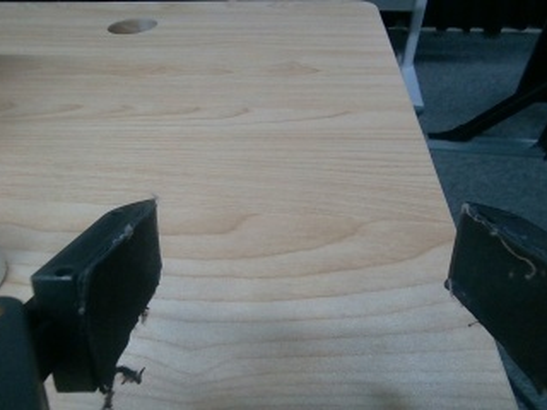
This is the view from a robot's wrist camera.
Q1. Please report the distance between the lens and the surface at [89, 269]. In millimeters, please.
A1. 65 mm

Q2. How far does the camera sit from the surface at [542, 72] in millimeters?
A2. 1186 mm

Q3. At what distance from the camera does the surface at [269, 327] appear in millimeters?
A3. 134 mm

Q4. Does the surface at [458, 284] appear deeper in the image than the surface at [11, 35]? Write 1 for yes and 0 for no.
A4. 0

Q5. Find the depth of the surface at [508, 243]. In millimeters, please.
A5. 77 mm

